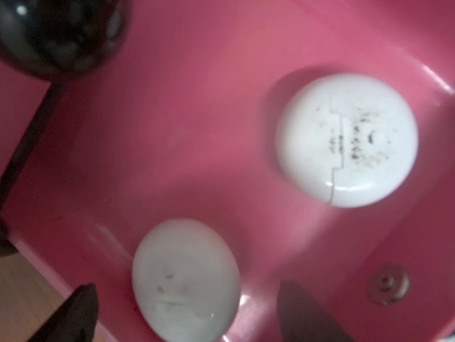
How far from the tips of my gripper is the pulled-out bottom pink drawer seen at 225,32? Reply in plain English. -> Distance from the fingertips to the pulled-out bottom pink drawer seen at 225,32: 4.4 inches.
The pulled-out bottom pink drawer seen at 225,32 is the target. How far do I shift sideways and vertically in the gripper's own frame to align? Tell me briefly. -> You'd move 0.7 inches to the right and 3.1 inches up.
